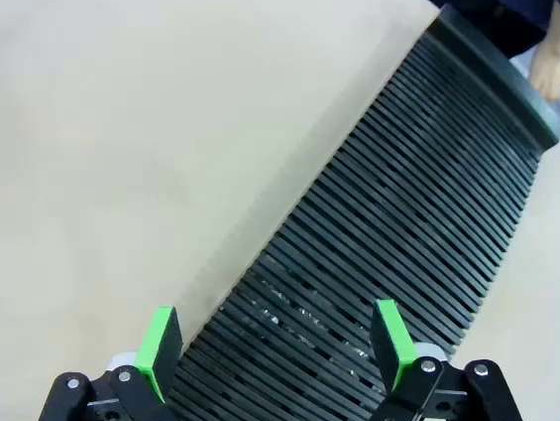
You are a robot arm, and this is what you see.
Relative to the camera, the spot at <319, 175> sits at a depth of 9.9 in.
The spot at <101, 405> is at a depth of 3.4 in.
Of the spot at <76, 30> and the spot at <434, 370>, the one sitting further away is the spot at <76, 30>.
